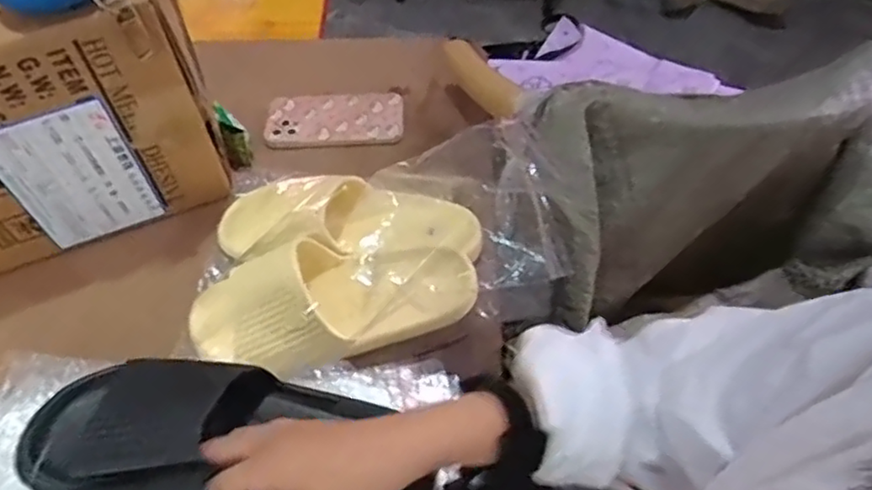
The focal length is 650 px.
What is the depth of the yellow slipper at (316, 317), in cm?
59.2
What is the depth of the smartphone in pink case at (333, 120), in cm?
77.8
